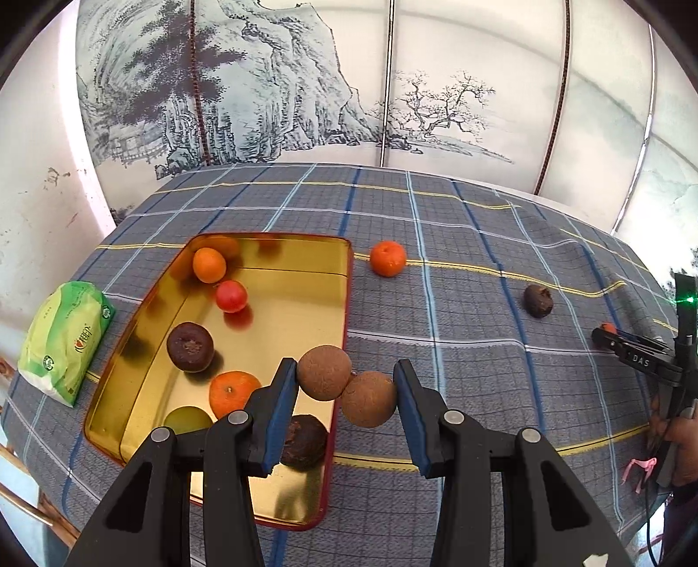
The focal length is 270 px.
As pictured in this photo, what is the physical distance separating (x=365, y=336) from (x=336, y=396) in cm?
13.2

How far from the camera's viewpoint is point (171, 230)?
364 millimetres

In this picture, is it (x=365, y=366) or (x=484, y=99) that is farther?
(x=484, y=99)

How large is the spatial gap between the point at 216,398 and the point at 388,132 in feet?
2.302

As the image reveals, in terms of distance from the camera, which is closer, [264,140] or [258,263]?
[258,263]

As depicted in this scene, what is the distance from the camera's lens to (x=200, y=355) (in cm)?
18.5

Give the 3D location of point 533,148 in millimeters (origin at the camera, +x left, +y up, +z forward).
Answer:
(-529, 398, 572)

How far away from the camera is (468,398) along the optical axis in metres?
0.188

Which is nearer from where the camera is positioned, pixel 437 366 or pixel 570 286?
pixel 437 366

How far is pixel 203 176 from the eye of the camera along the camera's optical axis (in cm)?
54.3

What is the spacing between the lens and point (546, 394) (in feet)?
0.599

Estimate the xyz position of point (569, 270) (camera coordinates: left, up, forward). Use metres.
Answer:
(-0.352, 0.026, 0.325)

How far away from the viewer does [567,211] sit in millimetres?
530

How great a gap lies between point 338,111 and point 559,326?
656 mm

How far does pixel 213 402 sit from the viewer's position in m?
0.149

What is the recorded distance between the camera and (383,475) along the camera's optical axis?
14.5cm

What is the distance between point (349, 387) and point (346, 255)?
0.176 metres

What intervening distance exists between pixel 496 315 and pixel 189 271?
13.03 inches

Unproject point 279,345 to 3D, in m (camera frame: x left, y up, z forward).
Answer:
(0.059, -0.052, 0.221)

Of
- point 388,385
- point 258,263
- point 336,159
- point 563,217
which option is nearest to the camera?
point 388,385

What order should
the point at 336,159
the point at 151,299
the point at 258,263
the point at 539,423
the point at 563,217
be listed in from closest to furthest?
the point at 539,423 < the point at 151,299 < the point at 258,263 < the point at 563,217 < the point at 336,159

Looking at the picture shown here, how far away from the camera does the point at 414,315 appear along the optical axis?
0.824ft

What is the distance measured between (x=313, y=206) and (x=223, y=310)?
241 millimetres
